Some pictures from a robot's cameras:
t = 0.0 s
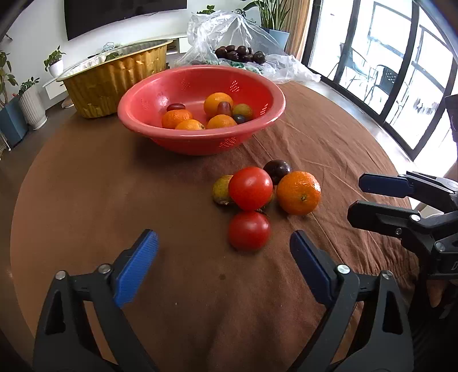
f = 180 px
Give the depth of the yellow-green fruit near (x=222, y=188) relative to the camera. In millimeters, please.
148

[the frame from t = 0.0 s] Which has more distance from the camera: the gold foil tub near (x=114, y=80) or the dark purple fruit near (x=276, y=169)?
gold foil tub

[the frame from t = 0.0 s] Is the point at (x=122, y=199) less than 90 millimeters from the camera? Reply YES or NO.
NO.

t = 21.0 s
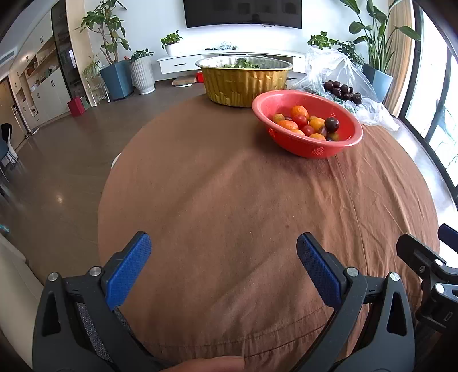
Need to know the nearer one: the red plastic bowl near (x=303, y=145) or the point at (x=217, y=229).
point at (x=217, y=229)

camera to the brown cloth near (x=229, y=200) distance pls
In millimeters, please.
219

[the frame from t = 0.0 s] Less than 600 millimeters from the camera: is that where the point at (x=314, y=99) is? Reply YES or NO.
YES.

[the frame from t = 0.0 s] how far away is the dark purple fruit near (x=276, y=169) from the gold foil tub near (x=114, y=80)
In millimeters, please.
263

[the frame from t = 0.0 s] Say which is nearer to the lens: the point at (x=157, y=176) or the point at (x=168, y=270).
point at (x=168, y=270)

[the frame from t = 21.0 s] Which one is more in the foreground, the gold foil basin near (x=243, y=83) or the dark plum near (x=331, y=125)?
dark plum

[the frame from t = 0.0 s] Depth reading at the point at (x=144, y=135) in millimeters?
135

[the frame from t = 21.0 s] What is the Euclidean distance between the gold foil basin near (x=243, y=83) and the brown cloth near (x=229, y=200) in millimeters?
256

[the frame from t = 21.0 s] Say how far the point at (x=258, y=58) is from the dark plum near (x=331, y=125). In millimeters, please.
357

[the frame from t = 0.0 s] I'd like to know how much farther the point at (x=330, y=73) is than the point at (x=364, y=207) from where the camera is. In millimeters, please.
1691

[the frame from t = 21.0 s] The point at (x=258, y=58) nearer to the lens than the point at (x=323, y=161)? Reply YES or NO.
NO.

